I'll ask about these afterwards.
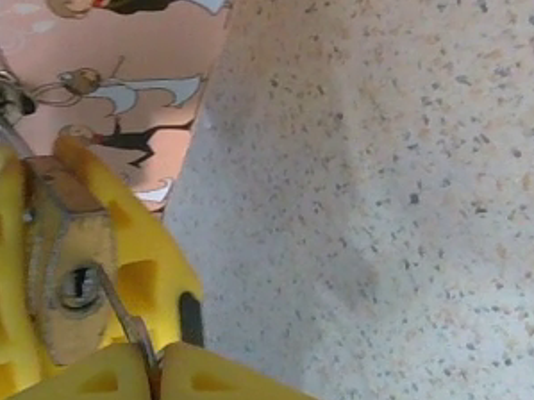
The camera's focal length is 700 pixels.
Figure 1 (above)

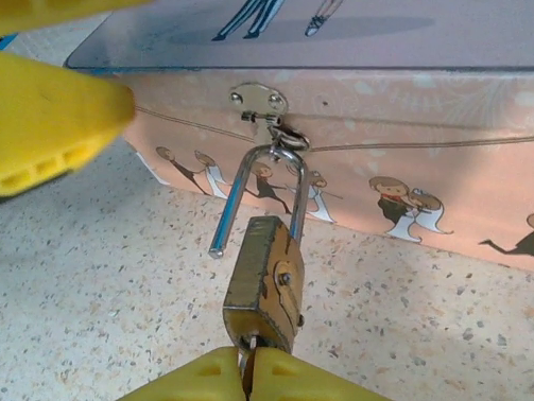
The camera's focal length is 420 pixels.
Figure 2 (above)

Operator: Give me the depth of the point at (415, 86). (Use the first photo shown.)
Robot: 19.0 cm
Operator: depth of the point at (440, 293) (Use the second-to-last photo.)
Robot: 20.8 cm
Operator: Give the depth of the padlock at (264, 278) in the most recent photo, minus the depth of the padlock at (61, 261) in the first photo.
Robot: -2.2 cm
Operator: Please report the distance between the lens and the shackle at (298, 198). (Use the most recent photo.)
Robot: 13.6 cm
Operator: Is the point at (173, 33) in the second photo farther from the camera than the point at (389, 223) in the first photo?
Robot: no
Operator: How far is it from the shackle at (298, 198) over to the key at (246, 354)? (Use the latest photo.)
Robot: 6.1 cm
